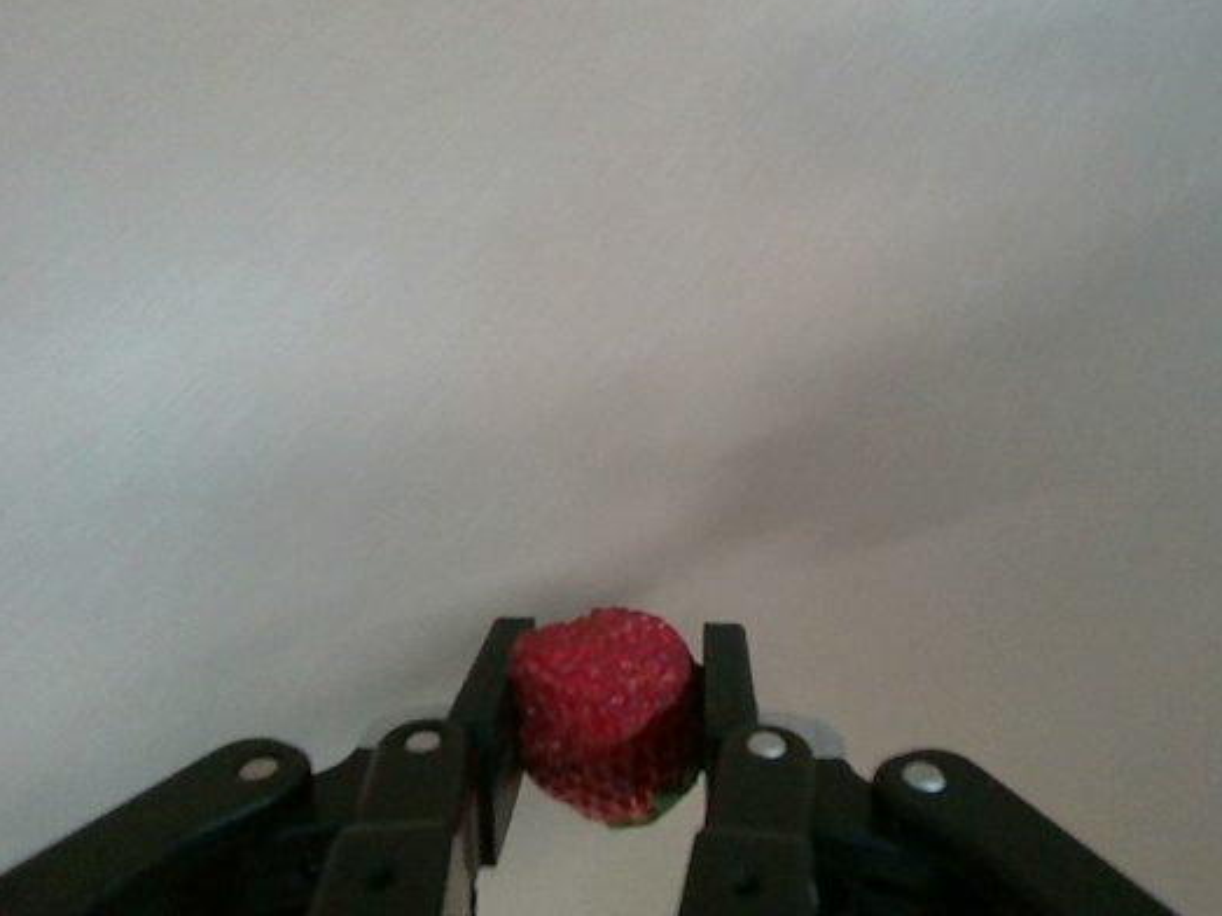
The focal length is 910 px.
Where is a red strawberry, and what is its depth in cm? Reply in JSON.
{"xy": [606, 681], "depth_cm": 13.9}
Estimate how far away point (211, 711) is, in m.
0.217
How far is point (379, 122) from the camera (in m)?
0.193
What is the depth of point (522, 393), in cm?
20.3
